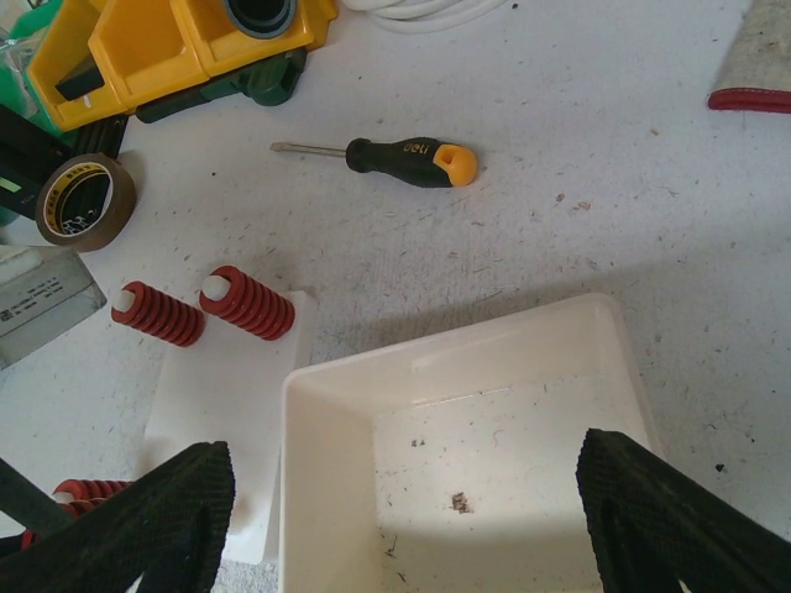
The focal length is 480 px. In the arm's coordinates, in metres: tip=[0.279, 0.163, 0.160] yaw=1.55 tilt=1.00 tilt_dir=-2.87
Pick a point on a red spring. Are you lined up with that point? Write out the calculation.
Red spring: pixel (253, 308)
Going straight down, the gripper lands at: (535, 501)
Gap right in the picture ≈ -0.138 m
Gap up in the picture ≈ 0.105 m
Picture right, in the arm's axes = (cos(yaw), sin(yaw)) = (cos(1.55), sin(1.55)) = (0.021, 1.000)
Picture up, in the arm's axes = (-sin(yaw), cos(yaw)) = (-1.000, 0.021)
Move = gap right × picture right + gap up × picture up = -0.138 × (0.021, 1.000) + 0.105 × (-1.000, 0.021) = (-0.108, -0.136) m
Target = tip + move = (0.279, 0.163) + (-0.108, -0.136) = (0.171, 0.027) m
Distance to move = √((-0.108)² + (-0.136)²) = 0.174 m
Lined up (within 0.02 m)? 0.174 ≥ 0.02, so no
